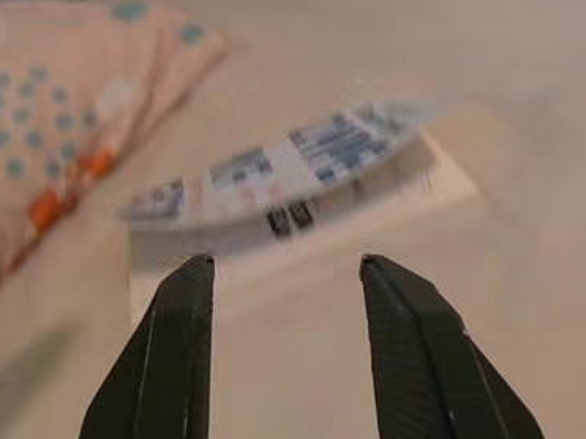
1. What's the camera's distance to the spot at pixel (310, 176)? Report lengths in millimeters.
350 mm from the camera.
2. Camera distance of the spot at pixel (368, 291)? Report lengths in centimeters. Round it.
Roughly 11 cm.
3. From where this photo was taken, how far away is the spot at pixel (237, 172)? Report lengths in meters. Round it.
Roughly 0.41 m from the viewpoint.
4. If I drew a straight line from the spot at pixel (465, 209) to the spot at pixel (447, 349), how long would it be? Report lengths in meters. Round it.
0.26 m
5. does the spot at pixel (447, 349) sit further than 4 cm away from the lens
Yes
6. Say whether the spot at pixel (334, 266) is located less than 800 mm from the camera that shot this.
Yes
